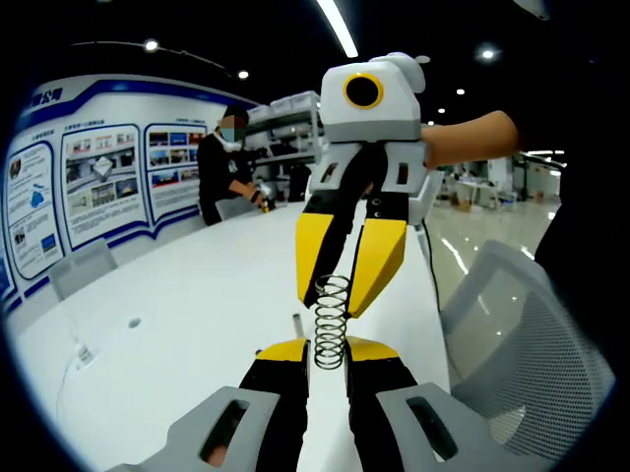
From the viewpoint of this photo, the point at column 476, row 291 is 26.0 centimetres away.
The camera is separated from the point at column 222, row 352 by 27.3 centimetres.
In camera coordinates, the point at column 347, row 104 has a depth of 12.5 centimetres.
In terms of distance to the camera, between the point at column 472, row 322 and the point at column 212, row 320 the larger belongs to the point at column 212, row 320.
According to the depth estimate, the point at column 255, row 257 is 65.8 centimetres from the camera.
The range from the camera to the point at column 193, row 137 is 201.3 centimetres.
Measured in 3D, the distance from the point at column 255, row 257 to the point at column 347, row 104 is 60.1 centimetres.
